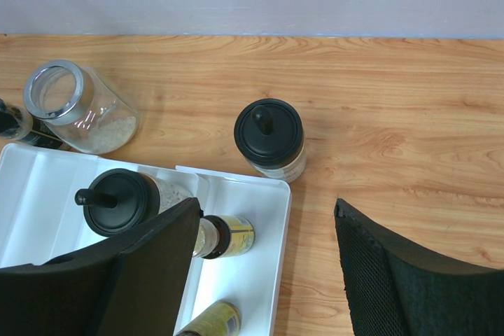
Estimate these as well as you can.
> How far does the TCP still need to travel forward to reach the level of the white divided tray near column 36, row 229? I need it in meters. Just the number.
0.11
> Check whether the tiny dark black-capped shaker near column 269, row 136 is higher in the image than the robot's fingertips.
yes
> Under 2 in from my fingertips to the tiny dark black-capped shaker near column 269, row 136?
no
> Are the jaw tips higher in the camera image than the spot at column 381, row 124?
no
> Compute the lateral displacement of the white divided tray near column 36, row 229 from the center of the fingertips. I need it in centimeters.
31 left
